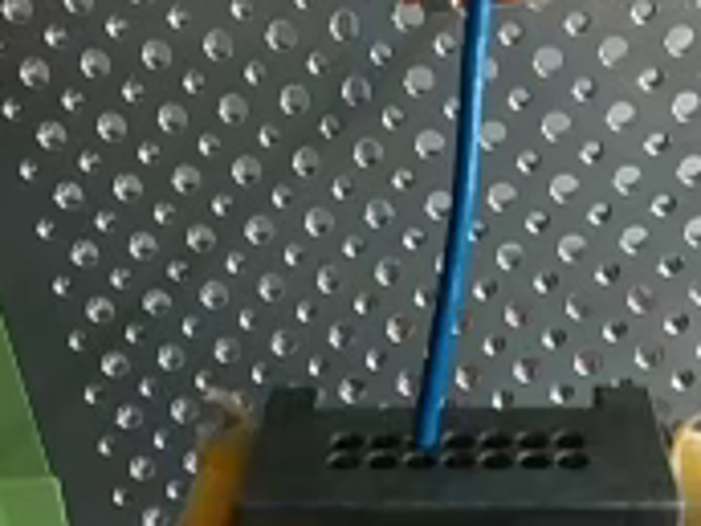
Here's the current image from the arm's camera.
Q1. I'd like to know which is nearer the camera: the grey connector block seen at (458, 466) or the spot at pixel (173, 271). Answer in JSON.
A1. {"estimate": "grey connector block seen at (458, 466)"}

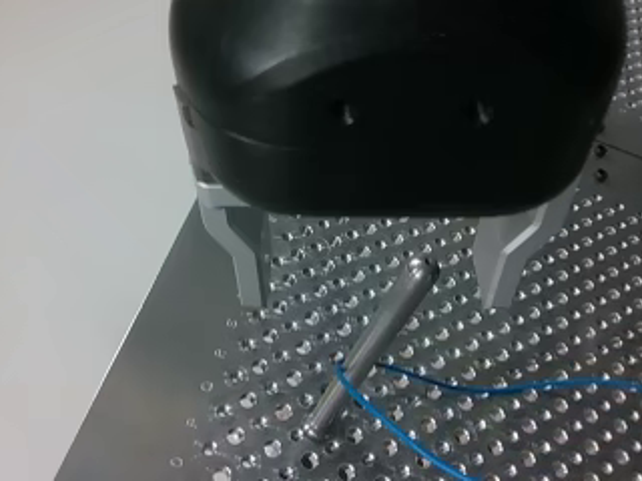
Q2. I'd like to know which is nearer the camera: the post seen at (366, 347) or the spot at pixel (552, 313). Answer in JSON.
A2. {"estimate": "post seen at (366, 347)"}

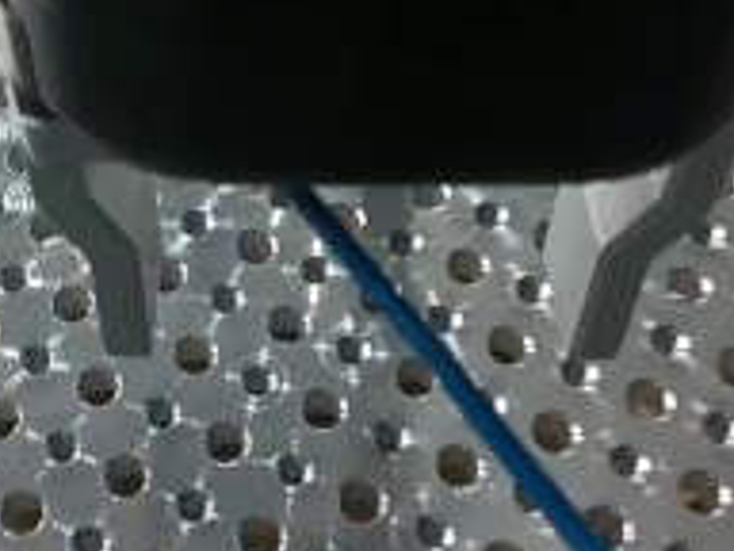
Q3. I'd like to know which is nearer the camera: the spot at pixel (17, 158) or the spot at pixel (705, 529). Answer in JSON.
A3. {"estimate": "spot at pixel (705, 529)"}

